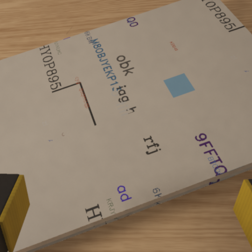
**How much reach is still needed along the approach axis to get level with the book, in cm? Just the number.**
7

